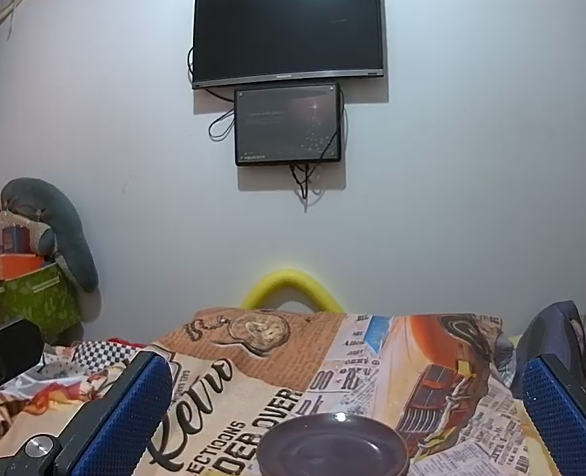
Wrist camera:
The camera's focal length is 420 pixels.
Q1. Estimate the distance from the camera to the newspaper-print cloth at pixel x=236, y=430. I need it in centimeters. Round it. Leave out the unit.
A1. 57

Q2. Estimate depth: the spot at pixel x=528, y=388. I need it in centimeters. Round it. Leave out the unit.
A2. 10

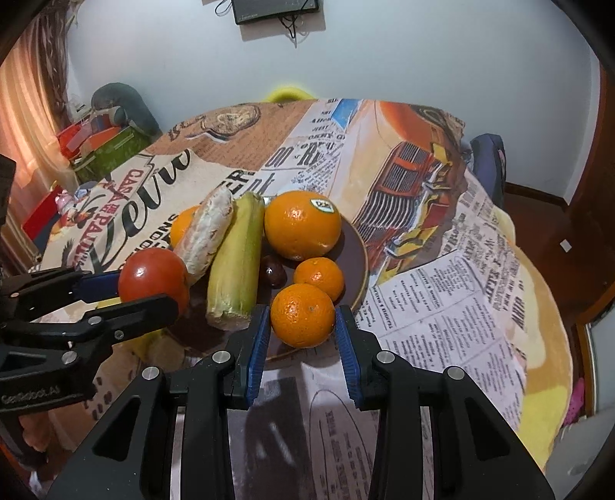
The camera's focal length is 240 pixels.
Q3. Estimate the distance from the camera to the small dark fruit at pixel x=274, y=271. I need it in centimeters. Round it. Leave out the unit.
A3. 19

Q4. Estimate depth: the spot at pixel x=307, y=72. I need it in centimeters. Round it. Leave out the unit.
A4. 92

